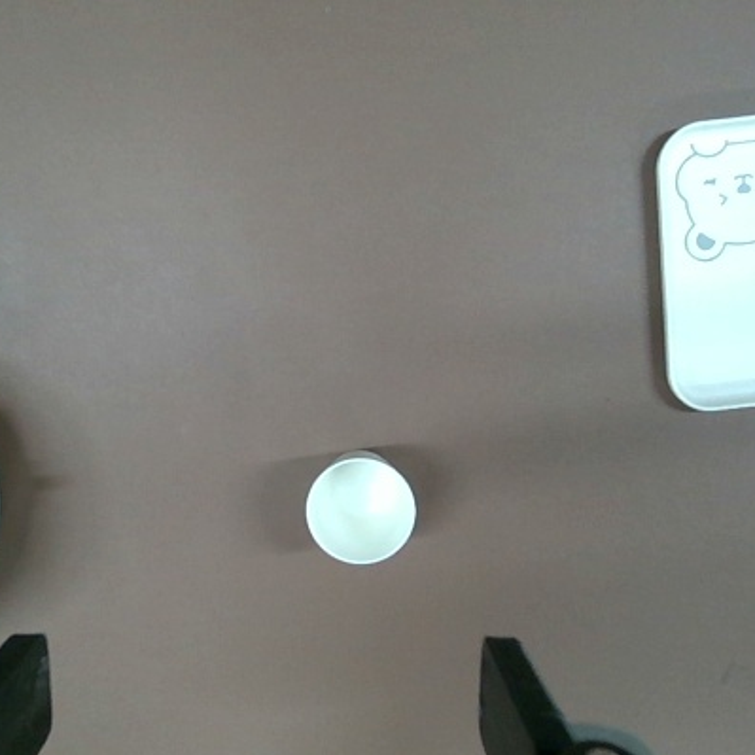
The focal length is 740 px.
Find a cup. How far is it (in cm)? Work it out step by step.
Position in the image: (362, 509)
Edges: (322, 549), (398, 472)
Apparent size = sqrt((398 - 322)**2 + (549 - 472)**2) = 108 px
Real size ~ 7.9 cm
Distance = focal length * real size / apparent size = 740 * 7.9 / 108 = 54.1 cm
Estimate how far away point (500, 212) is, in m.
0.571
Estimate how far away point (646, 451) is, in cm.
59.1
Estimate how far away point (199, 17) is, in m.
0.560
